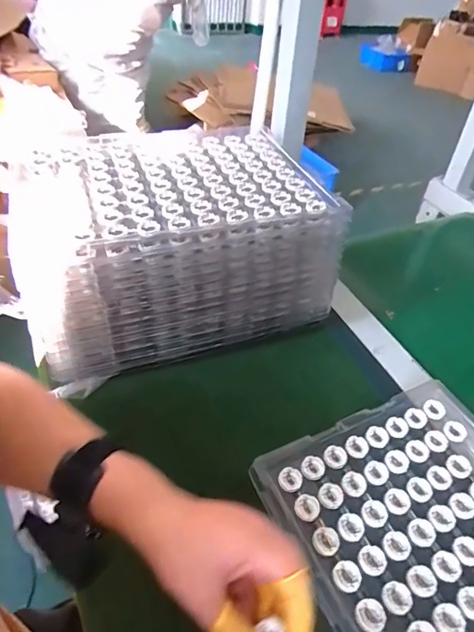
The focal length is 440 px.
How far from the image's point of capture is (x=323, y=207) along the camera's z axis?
19.42 inches

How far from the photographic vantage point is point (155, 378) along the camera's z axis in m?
0.52

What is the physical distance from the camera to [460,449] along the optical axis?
1.556 feet

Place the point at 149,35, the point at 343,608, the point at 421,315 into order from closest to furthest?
the point at 343,608, the point at 421,315, the point at 149,35

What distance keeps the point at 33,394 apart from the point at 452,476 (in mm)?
411

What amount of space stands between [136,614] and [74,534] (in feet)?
0.28

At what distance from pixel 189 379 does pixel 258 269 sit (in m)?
0.15

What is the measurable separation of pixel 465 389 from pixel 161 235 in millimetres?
1116

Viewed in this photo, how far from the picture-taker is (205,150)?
1.921 ft

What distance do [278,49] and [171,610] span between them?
68.7 cm

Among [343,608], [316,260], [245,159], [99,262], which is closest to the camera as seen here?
[343,608]

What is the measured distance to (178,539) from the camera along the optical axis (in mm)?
287

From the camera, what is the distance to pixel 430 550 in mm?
397

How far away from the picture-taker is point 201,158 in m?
0.56

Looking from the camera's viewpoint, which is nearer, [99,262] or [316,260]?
[99,262]

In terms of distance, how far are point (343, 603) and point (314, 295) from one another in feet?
1.07

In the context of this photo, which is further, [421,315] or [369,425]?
[421,315]

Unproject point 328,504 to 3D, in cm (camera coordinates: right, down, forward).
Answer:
(8.9, 18.2, 42.1)

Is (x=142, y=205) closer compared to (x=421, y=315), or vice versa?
(x=142, y=205)

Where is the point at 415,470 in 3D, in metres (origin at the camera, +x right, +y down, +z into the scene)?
(0.185, 0.160, 0.451)

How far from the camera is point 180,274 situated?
0.46m

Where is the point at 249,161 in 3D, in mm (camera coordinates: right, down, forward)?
(17, -203, 574)

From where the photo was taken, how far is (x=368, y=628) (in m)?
0.35
